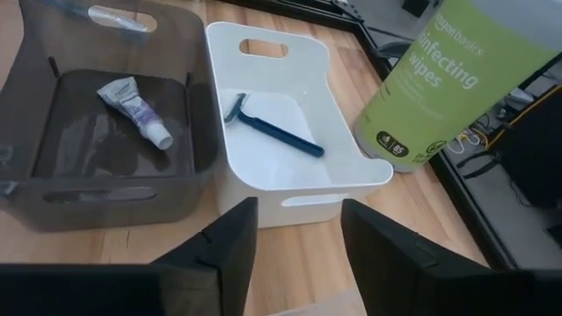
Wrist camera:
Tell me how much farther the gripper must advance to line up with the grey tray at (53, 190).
~3.7 centimetres

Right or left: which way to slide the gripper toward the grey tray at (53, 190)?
left

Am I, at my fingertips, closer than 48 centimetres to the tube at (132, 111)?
yes

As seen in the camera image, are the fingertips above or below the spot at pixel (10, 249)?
above

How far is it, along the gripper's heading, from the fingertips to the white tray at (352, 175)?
~15.1 centimetres

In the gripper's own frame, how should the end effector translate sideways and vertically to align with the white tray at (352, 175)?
right: 5.9 centimetres / down: 5.3 centimetres

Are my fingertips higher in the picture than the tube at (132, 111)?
no

